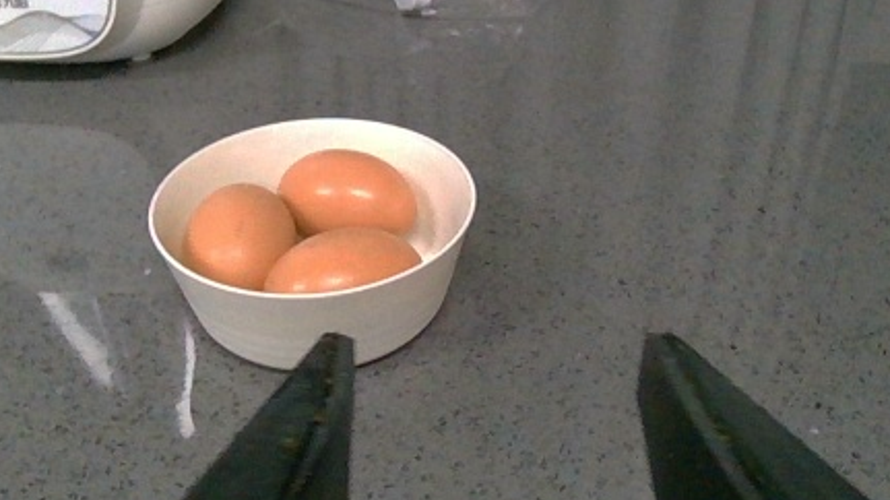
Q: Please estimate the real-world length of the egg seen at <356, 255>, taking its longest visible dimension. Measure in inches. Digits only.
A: 1.9
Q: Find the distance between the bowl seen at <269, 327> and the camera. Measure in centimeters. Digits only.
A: 26.4
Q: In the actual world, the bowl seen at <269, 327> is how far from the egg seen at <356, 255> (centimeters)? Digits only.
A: 3.7
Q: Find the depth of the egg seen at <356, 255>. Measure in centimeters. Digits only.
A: 27.4
